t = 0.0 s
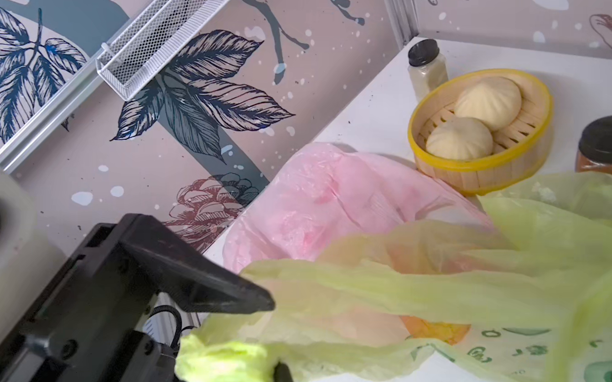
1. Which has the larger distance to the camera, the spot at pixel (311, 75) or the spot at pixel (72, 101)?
The spot at pixel (311, 75).
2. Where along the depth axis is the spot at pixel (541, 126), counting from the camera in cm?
39.6 cm.
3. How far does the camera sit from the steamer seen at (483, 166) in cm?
40.6 cm.
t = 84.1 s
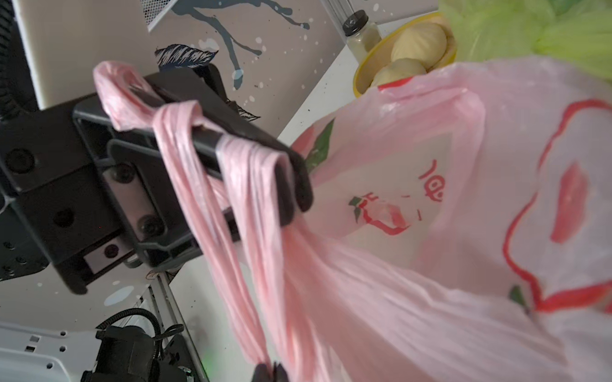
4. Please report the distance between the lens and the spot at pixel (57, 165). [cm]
9.7 cm.
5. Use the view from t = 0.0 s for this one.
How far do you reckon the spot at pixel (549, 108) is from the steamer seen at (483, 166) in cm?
9.4 cm.
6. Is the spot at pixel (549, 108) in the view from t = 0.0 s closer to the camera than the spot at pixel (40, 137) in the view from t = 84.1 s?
Nope.
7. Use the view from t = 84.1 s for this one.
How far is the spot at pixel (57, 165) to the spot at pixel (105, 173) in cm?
1.5 cm.
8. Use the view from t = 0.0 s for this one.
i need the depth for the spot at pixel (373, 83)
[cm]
69.8 cm.
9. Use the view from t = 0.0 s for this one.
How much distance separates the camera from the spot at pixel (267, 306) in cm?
15.0 cm.
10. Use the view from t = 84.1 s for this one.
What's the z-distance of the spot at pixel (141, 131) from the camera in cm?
9.4 cm.
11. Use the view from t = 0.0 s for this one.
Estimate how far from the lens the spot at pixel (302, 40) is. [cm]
65.2 cm.
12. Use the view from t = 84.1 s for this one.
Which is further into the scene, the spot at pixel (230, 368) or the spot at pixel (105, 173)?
The spot at pixel (230, 368).
